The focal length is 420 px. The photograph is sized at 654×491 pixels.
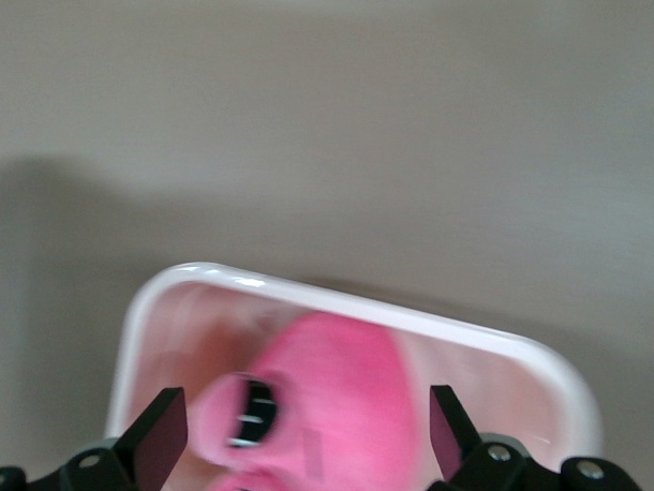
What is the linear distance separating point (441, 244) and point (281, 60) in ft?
0.857

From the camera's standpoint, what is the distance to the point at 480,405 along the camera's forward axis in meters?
0.375

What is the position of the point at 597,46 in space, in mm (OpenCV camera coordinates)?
(249, -183, 371)

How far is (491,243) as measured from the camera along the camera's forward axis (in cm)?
39.1

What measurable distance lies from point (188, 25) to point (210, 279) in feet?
1.100

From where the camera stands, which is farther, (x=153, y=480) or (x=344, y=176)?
(x=344, y=176)

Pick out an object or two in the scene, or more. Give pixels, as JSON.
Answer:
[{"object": "toy", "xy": [333, 402]}]

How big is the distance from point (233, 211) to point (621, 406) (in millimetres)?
420

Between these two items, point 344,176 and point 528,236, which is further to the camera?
point 344,176

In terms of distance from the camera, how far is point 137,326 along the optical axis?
1.077ft

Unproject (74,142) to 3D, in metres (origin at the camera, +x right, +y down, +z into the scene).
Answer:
(-0.313, -0.128, 0.516)

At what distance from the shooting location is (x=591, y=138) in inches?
14.61

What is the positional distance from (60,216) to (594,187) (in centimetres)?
59.4

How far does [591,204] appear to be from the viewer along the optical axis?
370 millimetres

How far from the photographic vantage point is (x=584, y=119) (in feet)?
1.223

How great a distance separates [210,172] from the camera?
468mm

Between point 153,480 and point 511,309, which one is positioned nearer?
point 153,480

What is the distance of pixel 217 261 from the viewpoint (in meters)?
0.463
